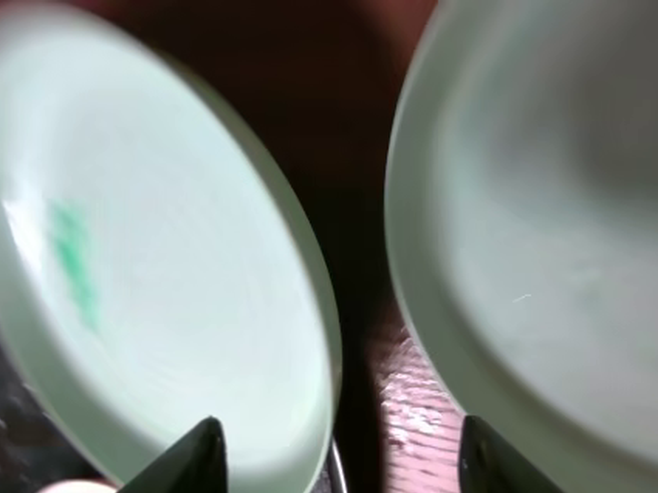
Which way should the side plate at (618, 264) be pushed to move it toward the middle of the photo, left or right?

left

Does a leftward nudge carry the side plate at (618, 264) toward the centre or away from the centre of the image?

toward the centre

